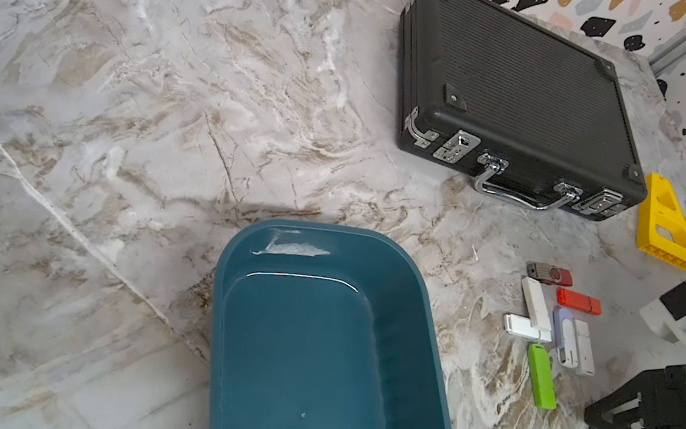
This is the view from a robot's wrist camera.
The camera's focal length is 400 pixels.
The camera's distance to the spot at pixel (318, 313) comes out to 32.6 cm.
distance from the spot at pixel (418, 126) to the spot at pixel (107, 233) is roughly 30.9 cm
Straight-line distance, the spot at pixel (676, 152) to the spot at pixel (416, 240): 56.0 cm.
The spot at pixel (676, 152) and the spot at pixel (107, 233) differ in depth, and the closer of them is the spot at pixel (107, 233).
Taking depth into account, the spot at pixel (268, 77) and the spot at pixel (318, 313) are 23.2 cm apart.
